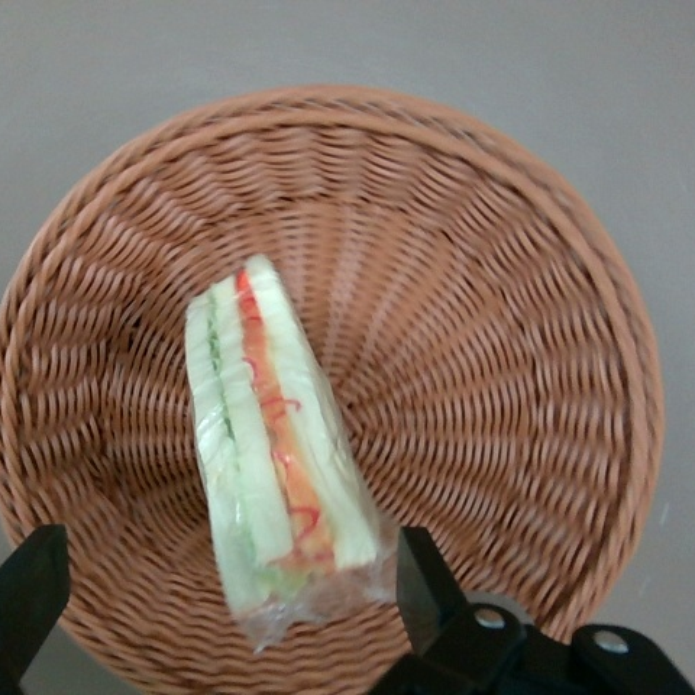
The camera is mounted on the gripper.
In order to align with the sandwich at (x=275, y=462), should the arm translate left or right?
Right.
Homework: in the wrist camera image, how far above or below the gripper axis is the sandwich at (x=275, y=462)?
0.9 centimetres up.
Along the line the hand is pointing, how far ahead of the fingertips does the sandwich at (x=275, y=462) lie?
3.6 centimetres.
